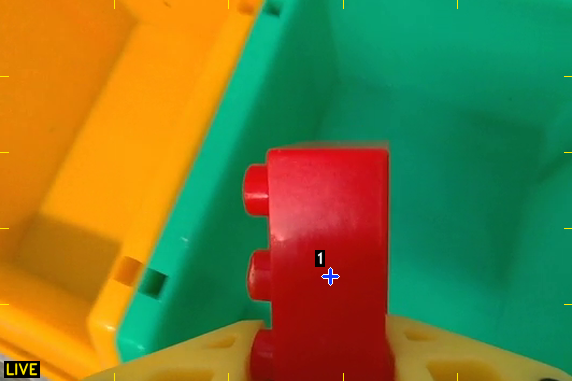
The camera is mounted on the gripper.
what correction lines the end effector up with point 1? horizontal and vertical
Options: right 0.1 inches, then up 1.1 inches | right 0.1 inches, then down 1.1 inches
right 0.1 inches, then up 1.1 inches
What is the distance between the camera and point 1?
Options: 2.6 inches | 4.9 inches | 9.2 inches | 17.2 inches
2.6 inches
